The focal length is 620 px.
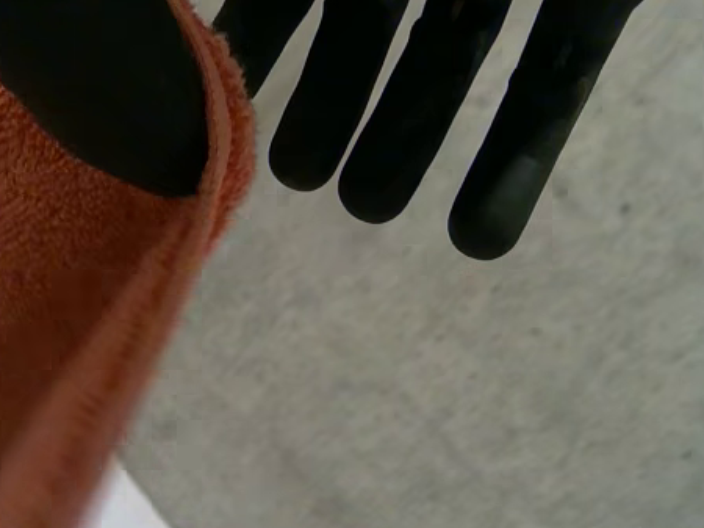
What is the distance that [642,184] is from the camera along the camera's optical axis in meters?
0.645

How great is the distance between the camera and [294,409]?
680 mm

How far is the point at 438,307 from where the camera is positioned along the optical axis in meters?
0.665

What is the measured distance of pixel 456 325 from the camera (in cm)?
66.3

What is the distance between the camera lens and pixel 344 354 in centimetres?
67.5

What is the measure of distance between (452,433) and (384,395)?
0.261 ft

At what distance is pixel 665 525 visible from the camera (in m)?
0.633

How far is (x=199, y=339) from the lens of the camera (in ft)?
2.283

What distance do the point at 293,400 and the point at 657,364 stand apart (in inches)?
14.62

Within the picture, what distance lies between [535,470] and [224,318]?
1.192ft

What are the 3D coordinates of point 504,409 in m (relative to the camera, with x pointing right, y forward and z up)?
(0.155, 0.654, -0.149)

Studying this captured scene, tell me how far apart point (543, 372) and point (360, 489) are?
22.8cm

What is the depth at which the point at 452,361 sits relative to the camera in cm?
66.2

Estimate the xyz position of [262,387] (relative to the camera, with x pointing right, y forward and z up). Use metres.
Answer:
(-0.101, 0.685, -0.137)

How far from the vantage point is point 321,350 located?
0.679 metres

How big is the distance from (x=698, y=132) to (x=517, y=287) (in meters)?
0.235

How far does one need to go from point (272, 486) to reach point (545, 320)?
34.1 cm

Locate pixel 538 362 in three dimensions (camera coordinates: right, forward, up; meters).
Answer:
(0.189, 0.651, -0.100)
